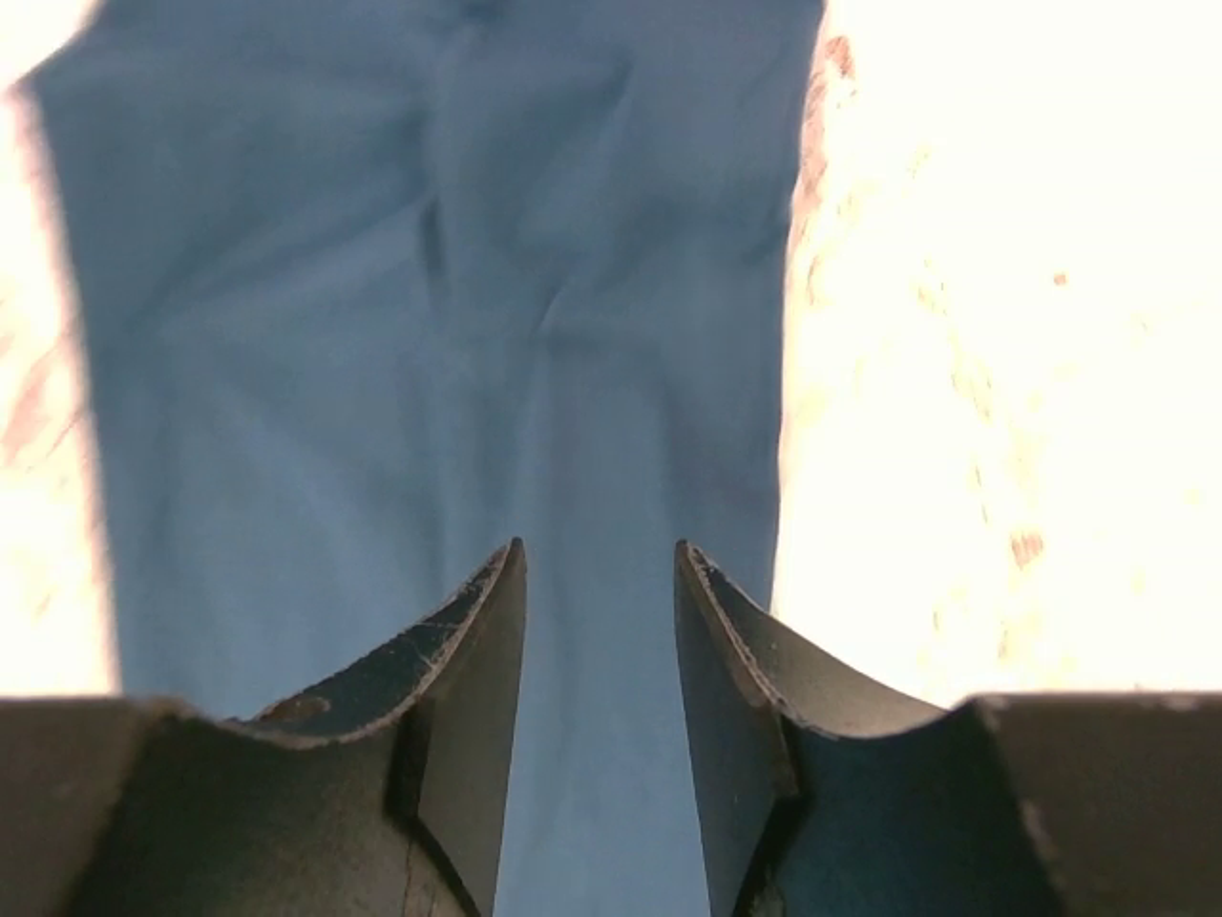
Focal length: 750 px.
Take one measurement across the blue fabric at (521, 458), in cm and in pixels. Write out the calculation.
Physical size ≈ 24.3 cm
Edges: (102, 458), (776, 458)
Size in the image = 776 - 102 = 674 px
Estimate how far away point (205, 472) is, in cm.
26.6
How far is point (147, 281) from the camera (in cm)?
26.8
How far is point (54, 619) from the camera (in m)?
0.28
